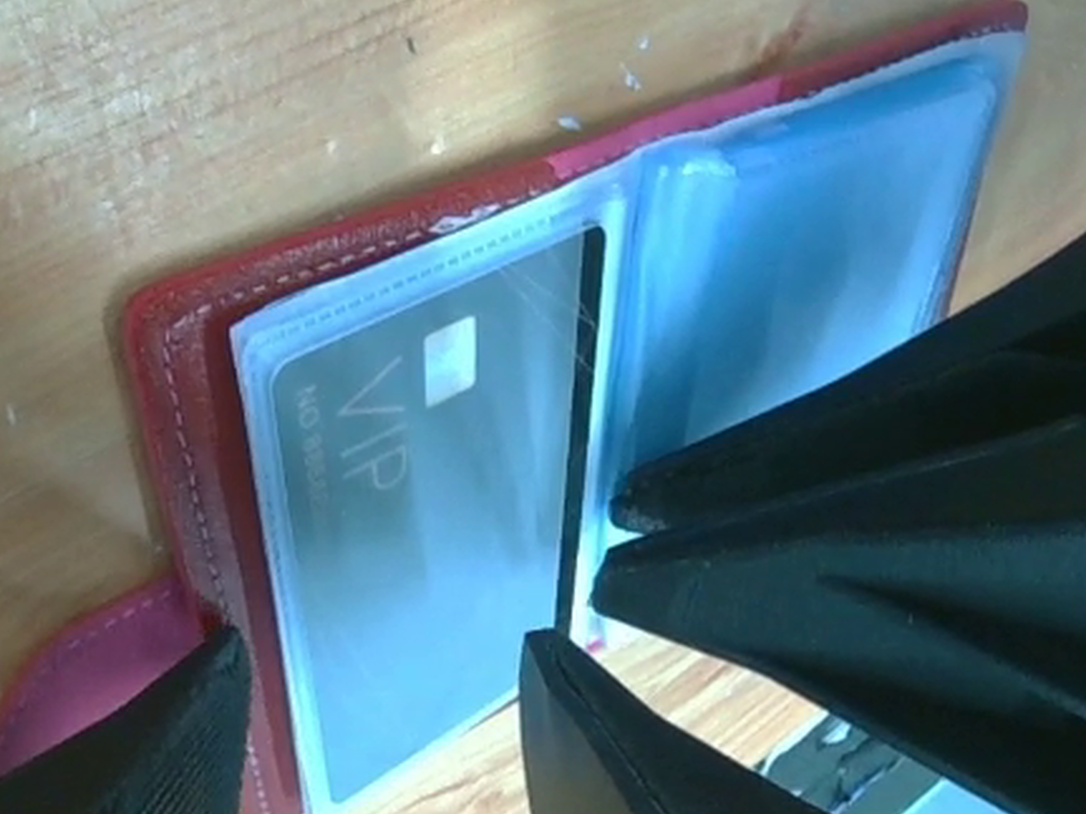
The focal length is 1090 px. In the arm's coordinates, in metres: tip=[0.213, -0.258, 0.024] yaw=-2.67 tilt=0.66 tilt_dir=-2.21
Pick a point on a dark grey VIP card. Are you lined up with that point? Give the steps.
Dark grey VIP card: at (406, 500)
Where the gripper would land if lowered vertically: (340, 605)
Gap right in the image ≈ 0.011 m
Gap up in the image ≈ 0.016 m
Image right, in the arm's axes = (cos(yaw), sin(yaw)) = (cos(-2.67), sin(-2.67)) = (-0.891, -0.454)
Image up, in the arm's axes = (-sin(yaw), cos(yaw)) = (0.454, -0.891)
Move = gap right × image right + gap up × image up = 0.011 × (-0.891, -0.454) + 0.016 × (0.454, -0.891) = (-0.003, -0.019) m
Goal = tip + move = (0.213, -0.258) + (-0.003, -0.019) = (0.210, -0.277) m
Length of the move = √((-0.003)² + (-0.019)²) = 0.019 m
Lined up (within 0.02 m)? 0.019 < 0.02, so yes
